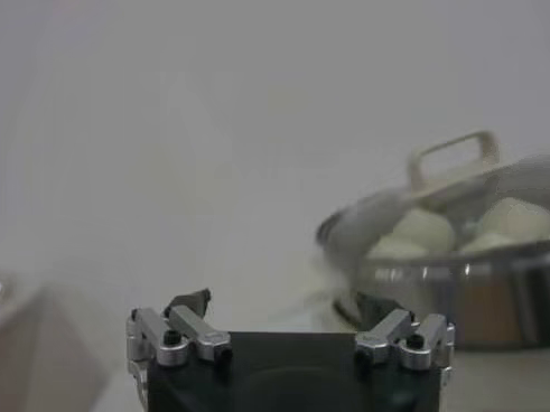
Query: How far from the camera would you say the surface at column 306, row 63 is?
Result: By my estimate, the surface at column 306, row 63 is 26 inches from the camera.
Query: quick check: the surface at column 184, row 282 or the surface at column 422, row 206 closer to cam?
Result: Of the surface at column 184, row 282 and the surface at column 422, row 206, the shallower in depth is the surface at column 422, row 206.
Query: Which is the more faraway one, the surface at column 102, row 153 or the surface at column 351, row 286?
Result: Between the surface at column 102, row 153 and the surface at column 351, row 286, the more distant from the lens is the surface at column 102, row 153.
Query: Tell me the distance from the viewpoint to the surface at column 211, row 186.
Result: The distance from the camera to the surface at column 211, row 186 is 26 inches.
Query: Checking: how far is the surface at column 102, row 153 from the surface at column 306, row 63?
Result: The distance of the surface at column 102, row 153 from the surface at column 306, row 63 is about 16 inches.
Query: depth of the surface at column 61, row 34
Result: The surface at column 61, row 34 has a depth from the camera of 24 inches.
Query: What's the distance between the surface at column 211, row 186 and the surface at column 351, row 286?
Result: The surface at column 351, row 286 lies at a distance from the surface at column 211, row 186 of about 16 inches.
